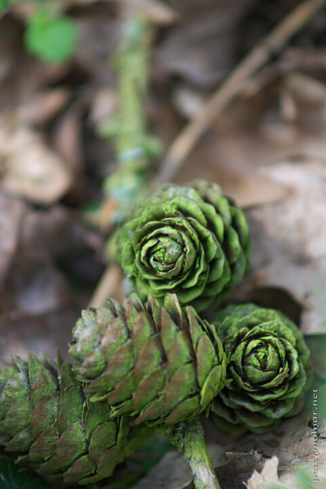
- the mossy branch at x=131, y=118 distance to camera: 17.8 centimeters
